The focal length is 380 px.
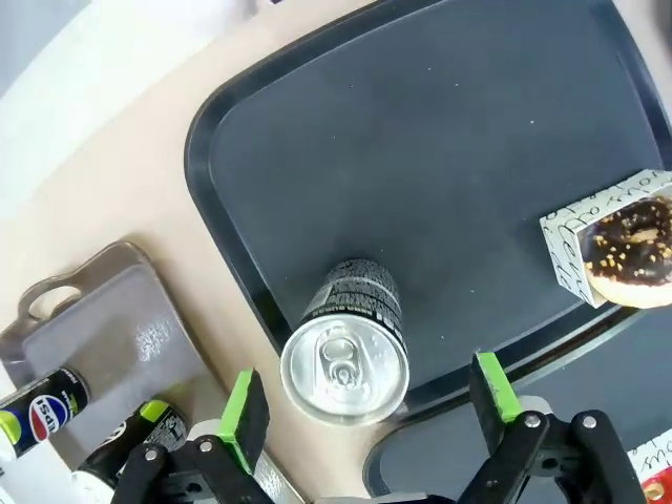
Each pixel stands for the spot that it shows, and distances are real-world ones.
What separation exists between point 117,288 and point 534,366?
1.116ft

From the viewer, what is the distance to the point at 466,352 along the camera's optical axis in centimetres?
27.2

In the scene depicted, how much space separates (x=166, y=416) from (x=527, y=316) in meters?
0.304

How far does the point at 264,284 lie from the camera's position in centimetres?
25.9

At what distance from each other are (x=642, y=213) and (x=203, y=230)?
1.017 feet

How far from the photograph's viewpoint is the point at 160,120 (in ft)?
0.773

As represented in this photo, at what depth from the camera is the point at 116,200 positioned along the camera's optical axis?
9.78 inches

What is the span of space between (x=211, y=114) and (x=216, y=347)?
16.7 centimetres

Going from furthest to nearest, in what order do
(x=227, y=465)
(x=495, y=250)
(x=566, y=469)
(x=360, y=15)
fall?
(x=495, y=250)
(x=360, y=15)
(x=227, y=465)
(x=566, y=469)

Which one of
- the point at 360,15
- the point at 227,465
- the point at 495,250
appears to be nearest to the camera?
the point at 227,465

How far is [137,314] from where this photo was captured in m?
0.266

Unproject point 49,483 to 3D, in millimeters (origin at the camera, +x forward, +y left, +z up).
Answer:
(324, 352, -282)

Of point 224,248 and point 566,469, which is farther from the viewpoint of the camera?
point 224,248

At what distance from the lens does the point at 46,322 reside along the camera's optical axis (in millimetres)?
270

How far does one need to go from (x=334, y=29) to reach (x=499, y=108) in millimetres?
124

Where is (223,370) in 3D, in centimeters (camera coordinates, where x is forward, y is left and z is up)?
(27.8, 8.2, -8.5)

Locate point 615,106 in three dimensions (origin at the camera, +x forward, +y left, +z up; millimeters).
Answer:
(227, -233, 124)

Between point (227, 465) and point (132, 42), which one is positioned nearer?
point (227, 465)

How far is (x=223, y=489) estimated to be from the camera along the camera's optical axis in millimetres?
102

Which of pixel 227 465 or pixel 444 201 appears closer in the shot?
pixel 227 465

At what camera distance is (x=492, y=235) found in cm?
25.2

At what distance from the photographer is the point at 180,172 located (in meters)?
0.243

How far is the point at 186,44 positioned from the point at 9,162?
0.224 metres
